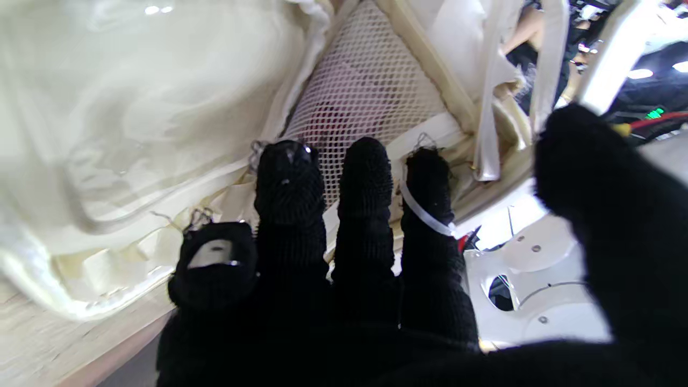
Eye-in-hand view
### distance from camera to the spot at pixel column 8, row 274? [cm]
13.8 cm

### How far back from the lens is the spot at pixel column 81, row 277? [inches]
7.2 in

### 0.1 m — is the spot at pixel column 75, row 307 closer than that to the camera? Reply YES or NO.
NO

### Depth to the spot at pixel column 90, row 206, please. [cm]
14.1 cm

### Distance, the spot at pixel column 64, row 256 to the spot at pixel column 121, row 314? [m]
0.207 m

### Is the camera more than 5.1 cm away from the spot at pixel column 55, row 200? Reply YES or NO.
YES

